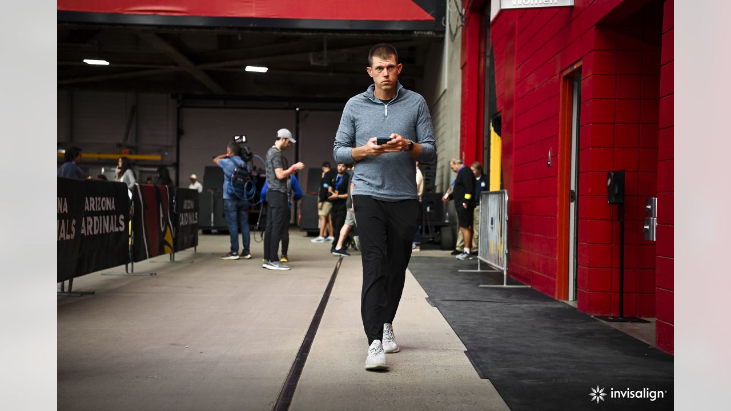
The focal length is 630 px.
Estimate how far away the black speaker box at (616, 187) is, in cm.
493.0
